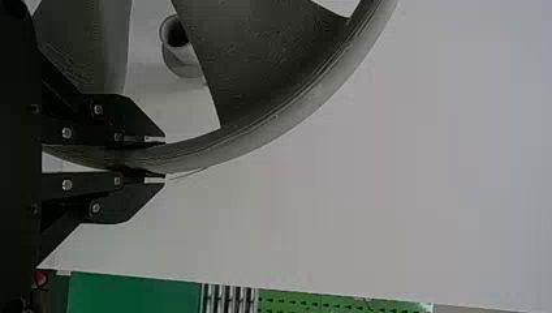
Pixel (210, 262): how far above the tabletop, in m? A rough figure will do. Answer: 0.00 m
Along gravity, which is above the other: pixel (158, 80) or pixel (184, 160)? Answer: pixel (184, 160)
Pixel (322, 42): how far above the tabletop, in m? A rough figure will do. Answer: 0.24 m
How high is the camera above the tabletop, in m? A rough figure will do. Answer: 0.38 m
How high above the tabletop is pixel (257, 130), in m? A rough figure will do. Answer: 0.26 m
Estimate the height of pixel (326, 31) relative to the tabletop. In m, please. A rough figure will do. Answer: 0.24 m
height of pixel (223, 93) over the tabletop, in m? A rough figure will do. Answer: 0.24 m
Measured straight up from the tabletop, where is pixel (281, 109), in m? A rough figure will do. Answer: 0.26 m
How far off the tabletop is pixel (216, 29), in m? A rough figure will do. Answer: 0.24 m
